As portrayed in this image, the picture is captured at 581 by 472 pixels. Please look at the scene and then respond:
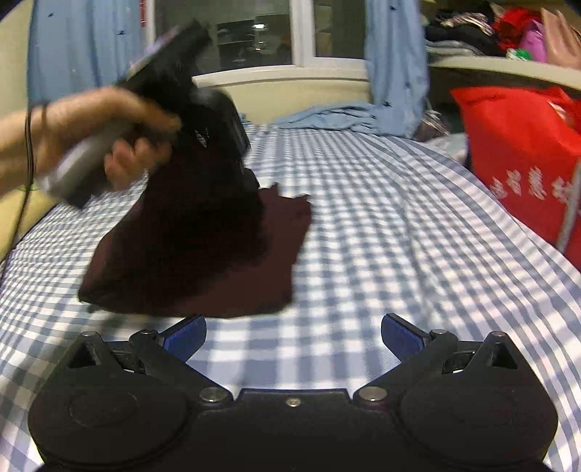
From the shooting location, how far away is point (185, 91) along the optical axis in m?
0.183

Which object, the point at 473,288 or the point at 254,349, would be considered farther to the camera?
the point at 473,288

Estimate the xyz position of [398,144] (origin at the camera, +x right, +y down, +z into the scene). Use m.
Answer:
(0.354, -0.355, 0.816)

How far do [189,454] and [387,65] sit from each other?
1.281m

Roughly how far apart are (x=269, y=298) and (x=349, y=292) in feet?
0.291

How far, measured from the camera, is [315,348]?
0.776ft

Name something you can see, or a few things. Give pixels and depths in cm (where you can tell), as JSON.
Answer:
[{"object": "blue curtain", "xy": [395, 54], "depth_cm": 87.3}, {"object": "cluttered shelf", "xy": [508, 33]}, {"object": "sheet", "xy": [399, 236], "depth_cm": 38.1}, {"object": "maroon garment", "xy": [225, 276], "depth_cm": 31.8}, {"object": "red bag", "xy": [519, 156]}]

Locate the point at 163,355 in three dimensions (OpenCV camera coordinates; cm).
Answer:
(-3.9, 3.2, 7.0)

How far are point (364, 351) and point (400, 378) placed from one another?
0.181 metres

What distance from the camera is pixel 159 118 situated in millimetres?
180

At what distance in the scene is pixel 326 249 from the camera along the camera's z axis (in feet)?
1.197

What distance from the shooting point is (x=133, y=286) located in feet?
0.996

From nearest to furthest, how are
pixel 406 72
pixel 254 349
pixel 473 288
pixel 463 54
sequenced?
pixel 254 349
pixel 473 288
pixel 463 54
pixel 406 72

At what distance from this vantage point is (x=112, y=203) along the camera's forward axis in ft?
1.871

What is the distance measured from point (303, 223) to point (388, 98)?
0.938 m

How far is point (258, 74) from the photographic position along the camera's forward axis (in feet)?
3.786

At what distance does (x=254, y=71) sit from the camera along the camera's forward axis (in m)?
1.153

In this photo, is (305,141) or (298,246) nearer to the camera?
(298,246)
